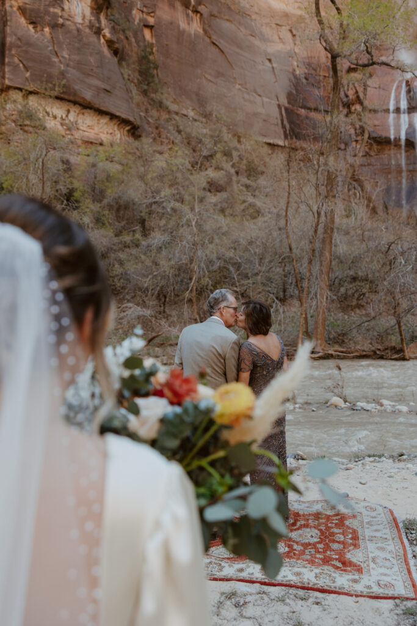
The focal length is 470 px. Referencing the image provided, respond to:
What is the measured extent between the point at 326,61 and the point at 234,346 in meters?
31.6

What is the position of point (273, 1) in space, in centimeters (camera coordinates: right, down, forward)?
(409, -1965, 2950)

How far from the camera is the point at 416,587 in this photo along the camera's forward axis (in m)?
2.91

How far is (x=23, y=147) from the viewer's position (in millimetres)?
17156

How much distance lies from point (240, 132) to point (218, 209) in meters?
8.44

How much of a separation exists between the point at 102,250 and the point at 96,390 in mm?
17656

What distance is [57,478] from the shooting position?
80cm

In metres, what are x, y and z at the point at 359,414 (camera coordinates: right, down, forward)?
(2.82, 1.90, 8.71)

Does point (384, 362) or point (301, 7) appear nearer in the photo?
point (384, 362)

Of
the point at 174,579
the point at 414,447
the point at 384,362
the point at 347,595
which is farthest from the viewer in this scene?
the point at 384,362

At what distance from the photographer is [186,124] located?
82.0ft

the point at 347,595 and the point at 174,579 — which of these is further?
the point at 347,595

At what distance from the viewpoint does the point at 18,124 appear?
1867cm

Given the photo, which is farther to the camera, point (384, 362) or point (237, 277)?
point (237, 277)

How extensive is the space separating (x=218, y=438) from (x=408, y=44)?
19253 millimetres

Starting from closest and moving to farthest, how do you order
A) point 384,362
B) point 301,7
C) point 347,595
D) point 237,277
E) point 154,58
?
point 347,595
point 384,362
point 237,277
point 154,58
point 301,7

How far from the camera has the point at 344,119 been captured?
1558cm

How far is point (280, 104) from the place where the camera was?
2820 cm

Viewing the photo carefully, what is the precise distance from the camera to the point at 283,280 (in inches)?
677

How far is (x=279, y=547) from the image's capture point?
11.5ft

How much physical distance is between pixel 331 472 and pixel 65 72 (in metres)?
22.6

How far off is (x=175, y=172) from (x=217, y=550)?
18637 mm

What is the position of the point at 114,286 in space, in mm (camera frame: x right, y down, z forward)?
(-3596, -1016, 17859)
